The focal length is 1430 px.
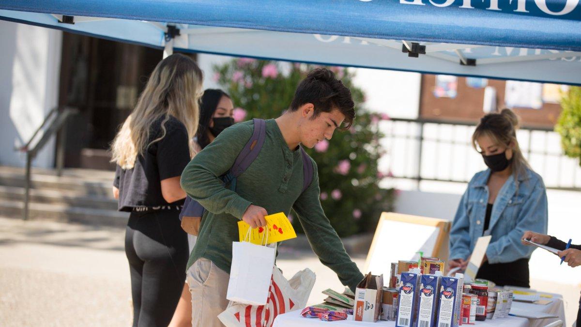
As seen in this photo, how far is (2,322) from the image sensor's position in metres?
11.3

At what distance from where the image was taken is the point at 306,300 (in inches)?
261

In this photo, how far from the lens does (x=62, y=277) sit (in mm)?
14258

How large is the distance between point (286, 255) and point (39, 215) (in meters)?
4.71

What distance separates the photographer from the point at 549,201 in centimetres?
1977

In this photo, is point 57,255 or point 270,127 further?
point 57,255

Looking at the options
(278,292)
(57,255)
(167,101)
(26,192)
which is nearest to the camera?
(278,292)

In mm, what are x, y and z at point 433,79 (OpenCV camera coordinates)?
(2222, -1313, 22250)

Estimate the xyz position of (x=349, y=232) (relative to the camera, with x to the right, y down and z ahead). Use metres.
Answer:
(0.80, 0.94, 19.34)

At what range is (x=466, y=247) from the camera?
896cm

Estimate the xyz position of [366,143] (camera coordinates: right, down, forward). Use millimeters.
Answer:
(1042, -273, 19625)

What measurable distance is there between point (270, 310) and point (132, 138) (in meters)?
1.56

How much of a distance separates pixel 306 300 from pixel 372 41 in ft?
7.90

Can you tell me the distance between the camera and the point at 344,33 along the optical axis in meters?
5.48

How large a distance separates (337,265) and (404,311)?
1.02 m

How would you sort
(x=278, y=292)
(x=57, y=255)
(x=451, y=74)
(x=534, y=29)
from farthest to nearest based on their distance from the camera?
1. (x=57, y=255)
2. (x=451, y=74)
3. (x=278, y=292)
4. (x=534, y=29)

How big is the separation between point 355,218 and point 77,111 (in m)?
5.64

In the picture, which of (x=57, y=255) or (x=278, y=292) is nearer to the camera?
(x=278, y=292)

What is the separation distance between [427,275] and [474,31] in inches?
42.1

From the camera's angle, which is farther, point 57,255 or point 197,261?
point 57,255

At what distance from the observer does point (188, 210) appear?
6480 millimetres

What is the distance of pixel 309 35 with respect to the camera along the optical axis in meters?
9.55

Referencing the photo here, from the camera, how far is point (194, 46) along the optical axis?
991 centimetres
